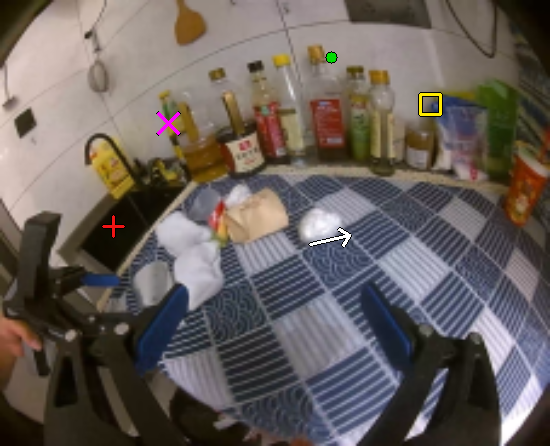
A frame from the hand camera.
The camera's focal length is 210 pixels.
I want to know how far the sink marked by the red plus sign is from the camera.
Around 65.9 cm
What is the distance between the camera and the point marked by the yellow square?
Around 28.8 cm
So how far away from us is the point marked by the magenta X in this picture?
Around 49.1 cm
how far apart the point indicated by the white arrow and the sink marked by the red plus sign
Around 82.2 cm
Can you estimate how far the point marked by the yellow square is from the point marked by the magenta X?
Around 65.4 cm
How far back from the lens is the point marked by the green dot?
Around 31.2 cm
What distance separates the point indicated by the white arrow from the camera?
Around 28.2 cm
